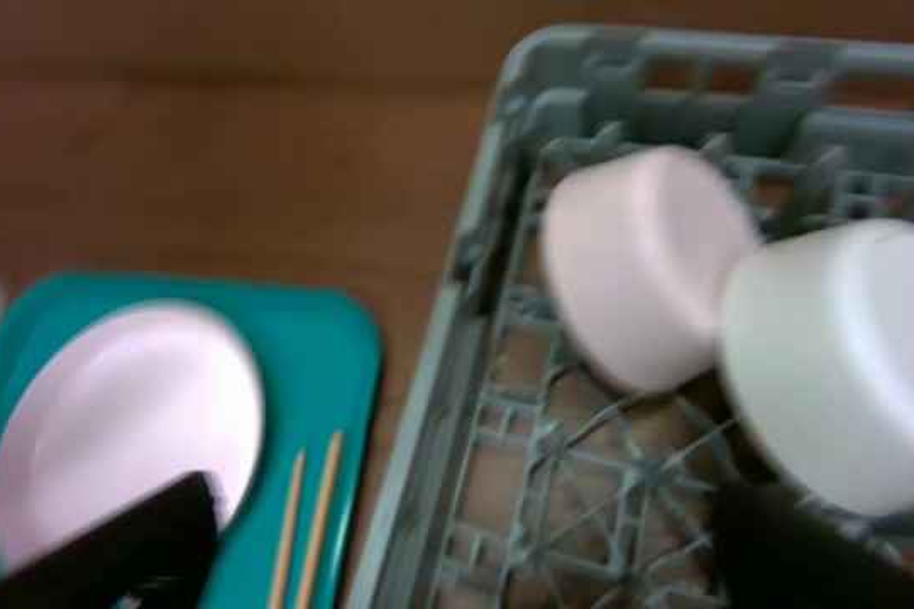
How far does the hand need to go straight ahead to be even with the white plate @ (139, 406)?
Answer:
23.0 cm along the approach axis.
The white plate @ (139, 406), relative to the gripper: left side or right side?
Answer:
Left.
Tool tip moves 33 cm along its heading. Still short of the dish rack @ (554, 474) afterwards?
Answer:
no
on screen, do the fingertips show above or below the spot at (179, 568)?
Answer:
In the photo, the fingertips are above the spot at (179, 568).
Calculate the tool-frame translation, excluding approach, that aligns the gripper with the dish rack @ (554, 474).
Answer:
In the gripper's frame, pointing the fingers straight at the dish rack @ (554, 474) calls for a shift of 4.9 cm right and 14.3 cm down.
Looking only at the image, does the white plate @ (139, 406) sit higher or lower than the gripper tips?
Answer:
The white plate @ (139, 406) is higher in the image.
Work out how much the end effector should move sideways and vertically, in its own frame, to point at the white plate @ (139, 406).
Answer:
The gripper should go 21.9 cm left and 14.5 cm down.
